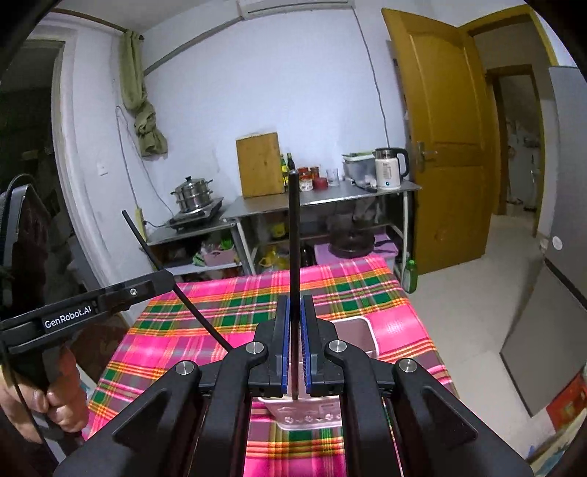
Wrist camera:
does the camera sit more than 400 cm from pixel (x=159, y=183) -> No.
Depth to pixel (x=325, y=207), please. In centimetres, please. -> Pixel (x=325, y=207) sits about 161.3 cm away.
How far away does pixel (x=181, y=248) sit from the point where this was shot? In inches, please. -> Approximately 58.9 in.
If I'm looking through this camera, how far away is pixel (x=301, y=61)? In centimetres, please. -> I'd say 122.6 cm.
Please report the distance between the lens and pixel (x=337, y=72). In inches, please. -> Maybe 49.5 in.
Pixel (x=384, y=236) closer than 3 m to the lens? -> Yes.
